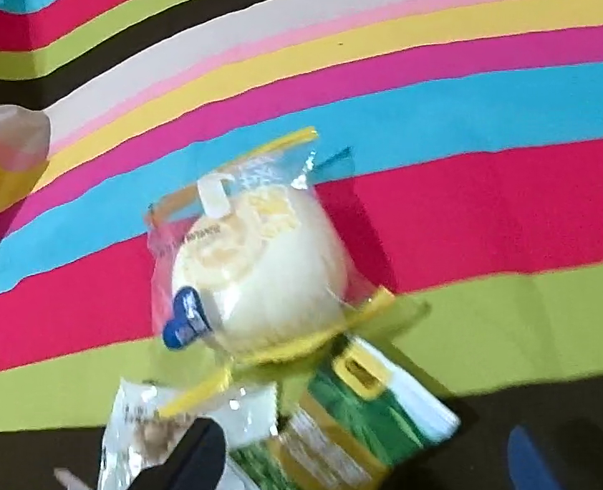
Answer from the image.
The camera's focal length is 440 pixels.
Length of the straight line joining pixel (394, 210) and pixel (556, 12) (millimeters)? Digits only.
198
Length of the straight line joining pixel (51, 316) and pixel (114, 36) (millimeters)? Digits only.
309
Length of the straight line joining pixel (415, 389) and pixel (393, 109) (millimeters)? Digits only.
152
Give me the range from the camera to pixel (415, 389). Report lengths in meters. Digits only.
0.132
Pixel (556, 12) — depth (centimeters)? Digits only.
23.4
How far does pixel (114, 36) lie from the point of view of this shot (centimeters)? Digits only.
40.0
